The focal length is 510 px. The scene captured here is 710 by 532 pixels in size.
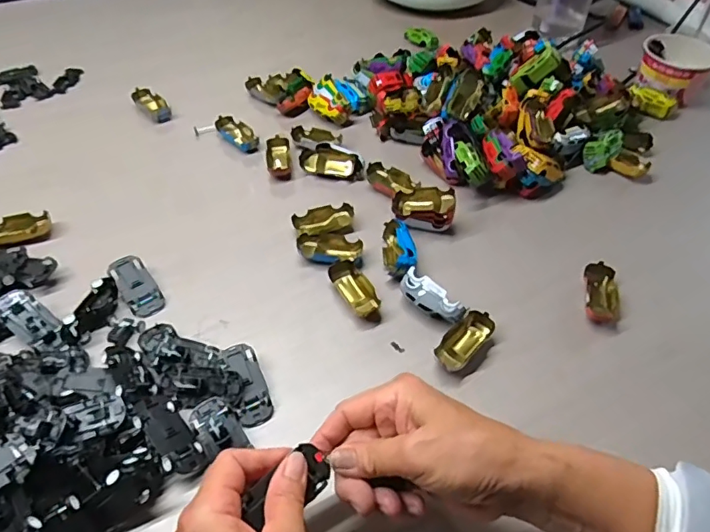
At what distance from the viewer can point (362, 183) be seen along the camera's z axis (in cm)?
58.8

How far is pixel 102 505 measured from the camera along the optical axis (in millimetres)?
333

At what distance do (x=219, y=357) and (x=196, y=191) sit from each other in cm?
24.0

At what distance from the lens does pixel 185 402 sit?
15.88 inches

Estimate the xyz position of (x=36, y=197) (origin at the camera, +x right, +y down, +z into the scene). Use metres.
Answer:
(-0.347, -0.074, 0.569)

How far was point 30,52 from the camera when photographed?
78.0 centimetres

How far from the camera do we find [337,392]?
0.424 meters

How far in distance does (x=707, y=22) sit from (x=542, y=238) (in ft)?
1.792

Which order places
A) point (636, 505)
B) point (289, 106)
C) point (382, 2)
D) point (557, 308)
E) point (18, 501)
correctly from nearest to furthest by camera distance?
point (636, 505) → point (18, 501) → point (557, 308) → point (289, 106) → point (382, 2)

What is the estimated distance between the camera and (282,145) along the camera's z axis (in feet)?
2.057

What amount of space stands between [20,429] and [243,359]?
152 millimetres

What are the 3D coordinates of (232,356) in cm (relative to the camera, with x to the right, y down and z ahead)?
(-9.9, 7.4, 41.8)

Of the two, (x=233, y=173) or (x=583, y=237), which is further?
(x=233, y=173)

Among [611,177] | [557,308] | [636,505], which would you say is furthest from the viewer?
[611,177]

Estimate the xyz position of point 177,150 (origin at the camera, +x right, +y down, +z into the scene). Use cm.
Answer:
(-21.7, -14.1, 63.2)

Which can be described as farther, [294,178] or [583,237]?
[294,178]

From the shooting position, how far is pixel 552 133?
0.597 m

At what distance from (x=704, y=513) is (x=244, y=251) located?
16.69 inches

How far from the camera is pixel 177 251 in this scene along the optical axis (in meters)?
0.525

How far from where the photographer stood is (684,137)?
0.670m

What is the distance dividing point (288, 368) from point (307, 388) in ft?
0.081

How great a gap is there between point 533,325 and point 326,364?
0.616 ft

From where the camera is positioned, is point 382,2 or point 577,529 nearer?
point 577,529
